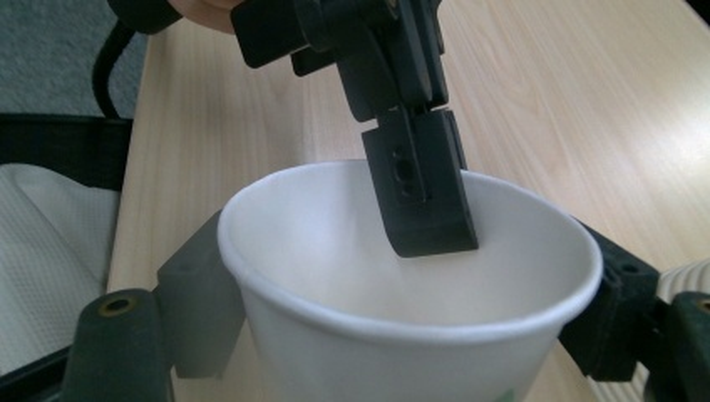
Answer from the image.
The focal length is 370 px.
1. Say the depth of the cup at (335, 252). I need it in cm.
9.5 cm
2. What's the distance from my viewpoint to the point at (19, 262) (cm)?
17.9 cm
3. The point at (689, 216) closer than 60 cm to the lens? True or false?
true
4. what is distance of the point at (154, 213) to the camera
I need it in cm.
15.5 cm
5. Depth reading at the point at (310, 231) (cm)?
9.2 cm
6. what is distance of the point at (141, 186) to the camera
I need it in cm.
16.0 cm
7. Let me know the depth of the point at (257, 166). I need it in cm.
18.0 cm
